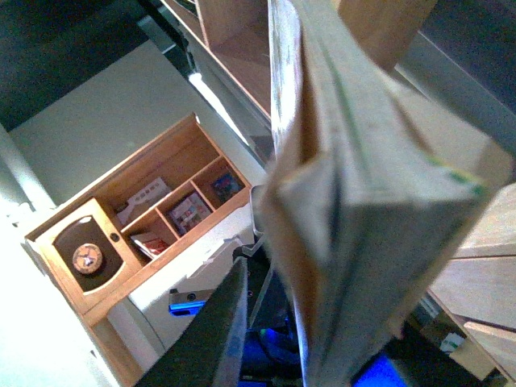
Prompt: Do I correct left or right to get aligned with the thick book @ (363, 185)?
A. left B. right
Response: B

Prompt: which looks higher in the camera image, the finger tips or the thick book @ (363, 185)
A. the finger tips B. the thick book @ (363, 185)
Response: B

